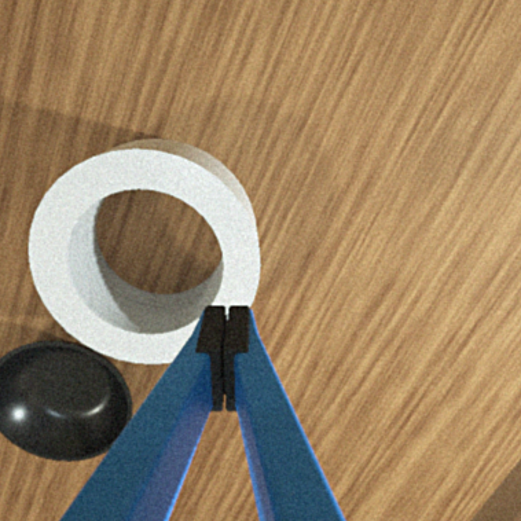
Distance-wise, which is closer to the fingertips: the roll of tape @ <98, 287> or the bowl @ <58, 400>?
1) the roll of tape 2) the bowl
1) the roll of tape
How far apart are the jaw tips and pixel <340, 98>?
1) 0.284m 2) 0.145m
2) 0.145m
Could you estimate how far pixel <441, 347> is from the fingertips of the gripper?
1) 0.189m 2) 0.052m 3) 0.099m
1) 0.189m
